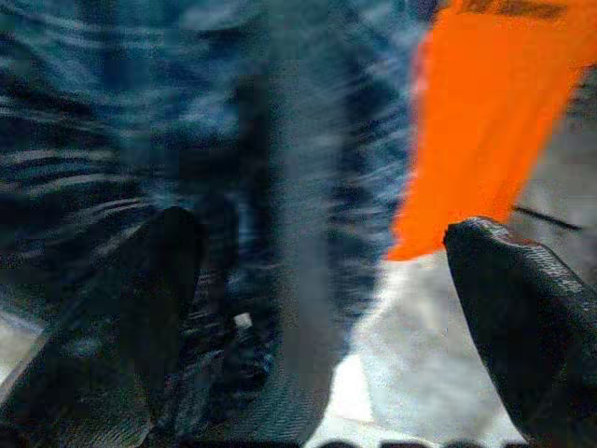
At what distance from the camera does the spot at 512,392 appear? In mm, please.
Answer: 73
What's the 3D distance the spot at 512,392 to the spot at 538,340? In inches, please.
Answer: 0.6
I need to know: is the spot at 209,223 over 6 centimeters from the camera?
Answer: Yes
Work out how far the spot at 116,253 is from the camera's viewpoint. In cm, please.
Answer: 7.0
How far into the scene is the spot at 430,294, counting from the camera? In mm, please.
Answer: 902
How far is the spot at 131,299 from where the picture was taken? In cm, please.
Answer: 6.3
